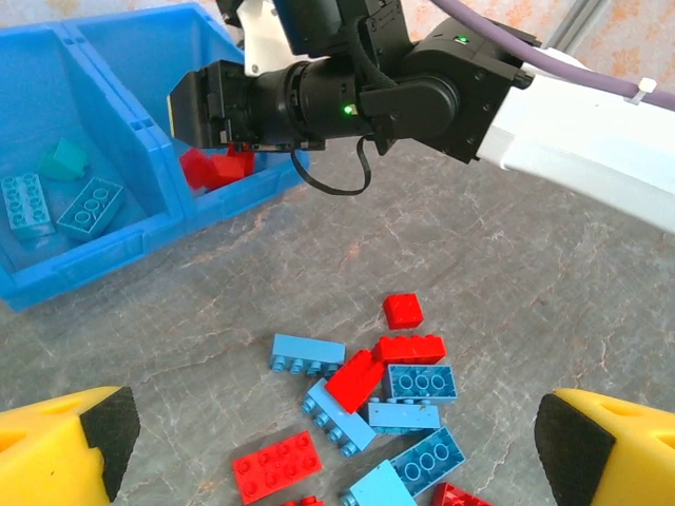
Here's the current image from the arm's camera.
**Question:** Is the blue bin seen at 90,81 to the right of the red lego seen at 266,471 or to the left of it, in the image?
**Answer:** left

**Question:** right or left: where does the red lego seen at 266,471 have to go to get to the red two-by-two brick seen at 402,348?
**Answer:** right

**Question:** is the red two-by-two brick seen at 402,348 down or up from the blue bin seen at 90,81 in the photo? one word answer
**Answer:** down

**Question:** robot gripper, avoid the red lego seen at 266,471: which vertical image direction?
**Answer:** up

